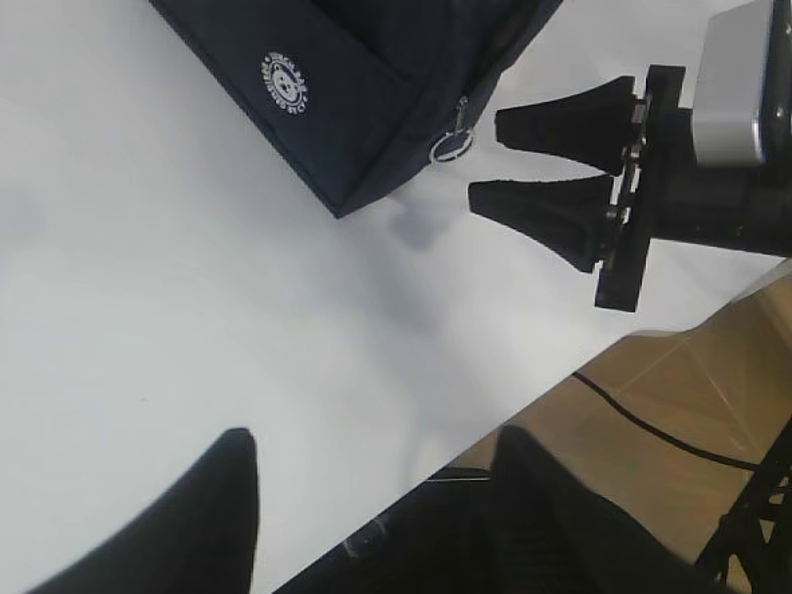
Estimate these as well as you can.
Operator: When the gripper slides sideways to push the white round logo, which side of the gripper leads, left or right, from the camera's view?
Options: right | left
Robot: left
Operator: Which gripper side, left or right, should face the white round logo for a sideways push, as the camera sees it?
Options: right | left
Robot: left
